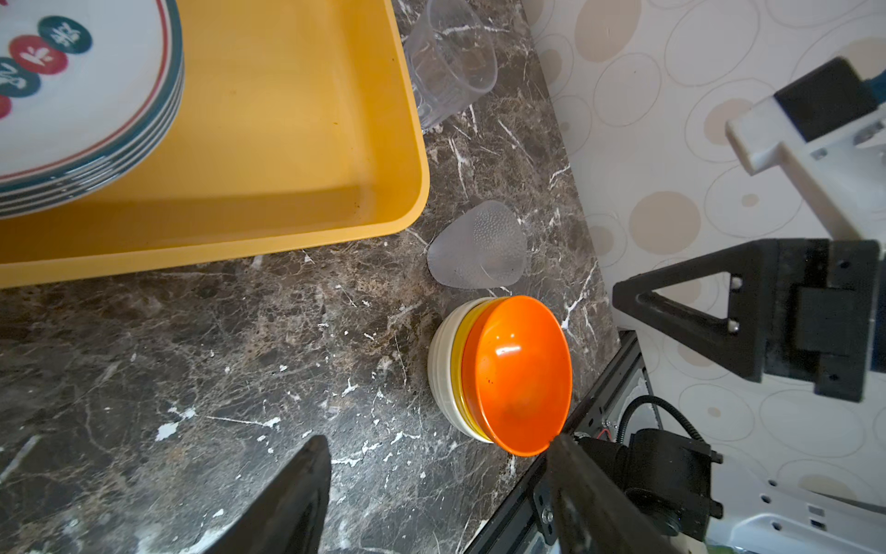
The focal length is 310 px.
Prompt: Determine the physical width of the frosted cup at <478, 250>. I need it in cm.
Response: Approximately 6.7 centimeters.

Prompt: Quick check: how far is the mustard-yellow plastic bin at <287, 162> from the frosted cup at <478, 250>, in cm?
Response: I'd say 16.6 centimeters.

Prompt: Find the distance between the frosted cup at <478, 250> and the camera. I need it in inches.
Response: It's 10.2 inches away.

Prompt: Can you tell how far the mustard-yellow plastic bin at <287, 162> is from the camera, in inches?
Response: That's 9.7 inches.

